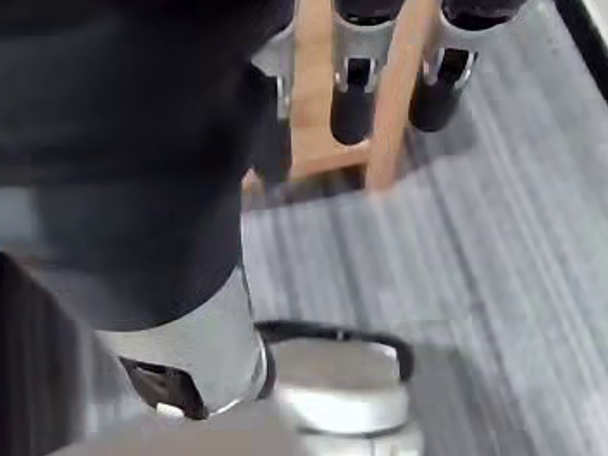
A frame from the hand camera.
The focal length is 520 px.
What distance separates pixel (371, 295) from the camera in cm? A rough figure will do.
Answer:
65 centimetres
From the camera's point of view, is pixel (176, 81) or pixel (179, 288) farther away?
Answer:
pixel (179, 288)
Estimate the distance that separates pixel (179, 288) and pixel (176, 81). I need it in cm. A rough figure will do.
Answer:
4 centimetres
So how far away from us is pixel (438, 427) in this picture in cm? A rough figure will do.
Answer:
57 centimetres
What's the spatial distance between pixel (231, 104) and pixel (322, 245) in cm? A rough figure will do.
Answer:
63 centimetres
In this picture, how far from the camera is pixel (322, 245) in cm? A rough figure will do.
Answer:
68 centimetres
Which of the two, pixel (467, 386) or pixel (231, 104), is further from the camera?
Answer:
pixel (467, 386)
